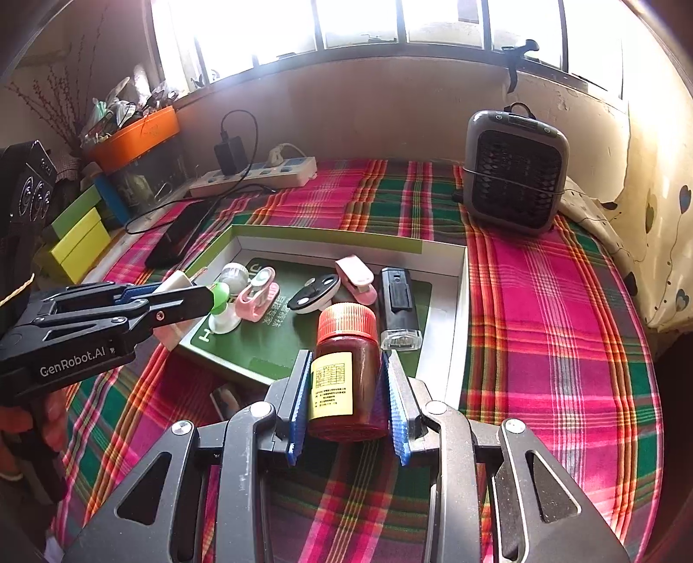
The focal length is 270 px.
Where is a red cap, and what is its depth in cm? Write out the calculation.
Position in the image: (342, 319)
Edges: (319, 323), (376, 322)
Apparent size = sqrt((376 - 319)^2 + (323 - 322)^2) = 57 px
Physical size ≈ 2.5 cm
Distance = focal length * physical size / apparent size = 270 * 2.5 / 57 = 11.8 cm
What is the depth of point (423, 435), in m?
0.07
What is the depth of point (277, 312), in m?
0.22
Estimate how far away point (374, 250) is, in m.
0.23
